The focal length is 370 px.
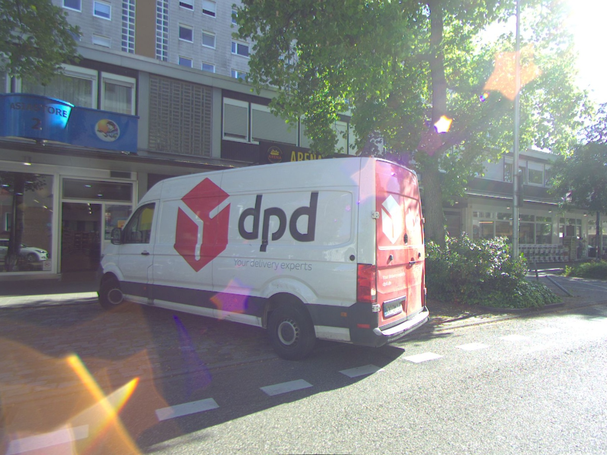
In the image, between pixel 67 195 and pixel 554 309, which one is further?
pixel 67 195

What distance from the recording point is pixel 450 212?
20819 mm

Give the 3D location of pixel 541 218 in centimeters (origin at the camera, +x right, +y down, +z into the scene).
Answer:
(1641, -55, 2497)

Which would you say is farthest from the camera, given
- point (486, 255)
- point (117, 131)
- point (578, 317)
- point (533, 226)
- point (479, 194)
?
point (533, 226)

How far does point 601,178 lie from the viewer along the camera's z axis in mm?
16375

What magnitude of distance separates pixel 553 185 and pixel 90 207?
3100cm

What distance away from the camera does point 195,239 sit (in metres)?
5.99

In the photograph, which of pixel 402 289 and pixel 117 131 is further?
pixel 117 131

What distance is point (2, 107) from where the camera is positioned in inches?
375

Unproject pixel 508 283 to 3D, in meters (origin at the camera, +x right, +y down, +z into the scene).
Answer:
(4.72, 1.23, 8.36)

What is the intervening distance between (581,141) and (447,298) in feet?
40.4

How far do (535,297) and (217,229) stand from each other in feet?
23.7

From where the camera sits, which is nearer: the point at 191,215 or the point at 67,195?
the point at 191,215

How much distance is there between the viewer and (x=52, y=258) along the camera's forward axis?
1179cm

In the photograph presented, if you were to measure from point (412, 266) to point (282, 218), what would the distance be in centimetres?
195

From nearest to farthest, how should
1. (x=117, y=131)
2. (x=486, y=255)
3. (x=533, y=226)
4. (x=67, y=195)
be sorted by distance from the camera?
(x=486, y=255) < (x=117, y=131) < (x=67, y=195) < (x=533, y=226)

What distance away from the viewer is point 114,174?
1427 centimetres

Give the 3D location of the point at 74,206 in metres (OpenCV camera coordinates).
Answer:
(-17.24, -1.53, 28.96)

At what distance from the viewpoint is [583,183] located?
674 inches

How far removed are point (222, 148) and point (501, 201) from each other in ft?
55.7

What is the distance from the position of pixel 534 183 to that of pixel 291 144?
774 inches

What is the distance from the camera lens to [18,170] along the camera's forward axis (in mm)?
12084

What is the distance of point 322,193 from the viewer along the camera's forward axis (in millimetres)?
4612
